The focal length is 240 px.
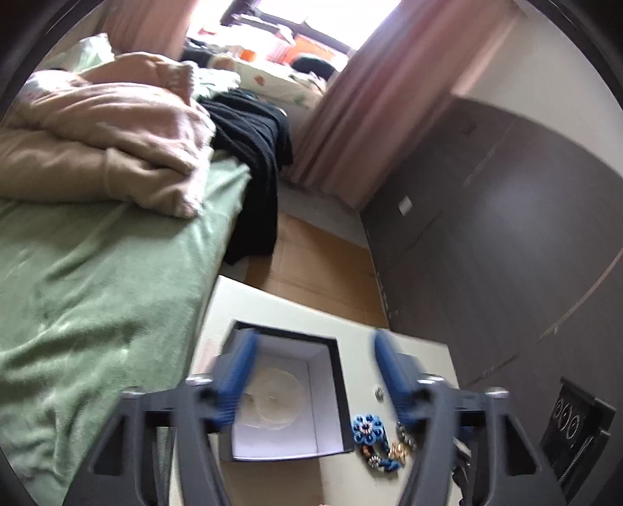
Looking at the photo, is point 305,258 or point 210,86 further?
point 305,258

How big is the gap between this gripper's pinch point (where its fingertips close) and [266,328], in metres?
0.08

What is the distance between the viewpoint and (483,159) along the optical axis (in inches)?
31.08

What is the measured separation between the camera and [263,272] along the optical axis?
0.92 m

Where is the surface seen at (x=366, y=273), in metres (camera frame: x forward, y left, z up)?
(1.274, -0.286, -0.015)

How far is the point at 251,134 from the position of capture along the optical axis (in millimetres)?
523

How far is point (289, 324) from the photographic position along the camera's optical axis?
0.28 m

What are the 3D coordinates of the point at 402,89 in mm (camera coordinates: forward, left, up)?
(1039, -523, 1068)

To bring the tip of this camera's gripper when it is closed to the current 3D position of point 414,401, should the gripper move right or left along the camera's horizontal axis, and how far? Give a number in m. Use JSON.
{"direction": "right", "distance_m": 0.035}

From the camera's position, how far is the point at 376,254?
1.38 meters

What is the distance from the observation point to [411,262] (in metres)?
1.08

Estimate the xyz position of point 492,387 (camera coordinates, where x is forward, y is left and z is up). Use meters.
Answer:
(0.509, -0.543, -0.353)

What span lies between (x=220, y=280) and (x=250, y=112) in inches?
33.00

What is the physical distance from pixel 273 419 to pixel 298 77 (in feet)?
5.38

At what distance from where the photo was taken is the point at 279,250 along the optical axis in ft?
3.45

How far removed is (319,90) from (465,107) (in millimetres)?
885

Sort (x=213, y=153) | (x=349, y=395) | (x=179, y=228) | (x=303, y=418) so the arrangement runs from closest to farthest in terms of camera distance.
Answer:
(x=303, y=418), (x=349, y=395), (x=179, y=228), (x=213, y=153)

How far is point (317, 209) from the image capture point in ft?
4.81

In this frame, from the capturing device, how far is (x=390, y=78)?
100.2 cm

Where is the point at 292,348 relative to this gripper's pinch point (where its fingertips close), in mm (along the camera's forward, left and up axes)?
(94, 20, -40)

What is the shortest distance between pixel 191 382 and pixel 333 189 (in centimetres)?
161.1

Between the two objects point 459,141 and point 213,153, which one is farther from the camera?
point 459,141

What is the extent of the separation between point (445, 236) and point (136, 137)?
1.08 m

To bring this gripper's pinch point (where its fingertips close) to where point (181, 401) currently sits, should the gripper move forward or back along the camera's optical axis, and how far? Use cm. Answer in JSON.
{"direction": "back", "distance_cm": 7.1}

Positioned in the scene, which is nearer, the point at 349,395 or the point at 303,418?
the point at 303,418

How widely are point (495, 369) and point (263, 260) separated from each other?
0.94 meters

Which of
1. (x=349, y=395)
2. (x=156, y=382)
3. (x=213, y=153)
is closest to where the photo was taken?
(x=156, y=382)
